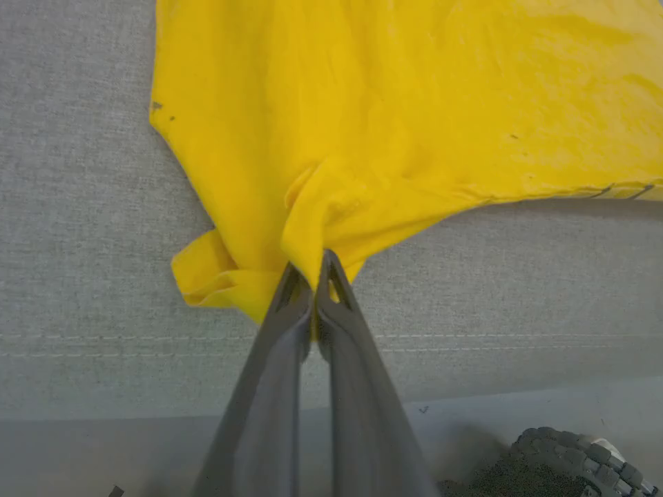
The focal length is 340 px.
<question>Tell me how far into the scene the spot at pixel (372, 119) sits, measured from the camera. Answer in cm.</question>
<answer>about 15.7 centimetres</answer>
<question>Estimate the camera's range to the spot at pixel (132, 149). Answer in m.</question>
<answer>about 0.127 metres</answer>
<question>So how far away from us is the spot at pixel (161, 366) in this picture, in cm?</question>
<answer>about 13.5 centimetres</answer>
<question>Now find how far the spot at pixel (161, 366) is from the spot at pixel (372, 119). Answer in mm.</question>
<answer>about 143 millimetres</answer>
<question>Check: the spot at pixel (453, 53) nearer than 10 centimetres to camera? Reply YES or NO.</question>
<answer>NO</answer>
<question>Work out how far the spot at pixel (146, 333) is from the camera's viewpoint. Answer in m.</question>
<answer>about 0.132 metres</answer>
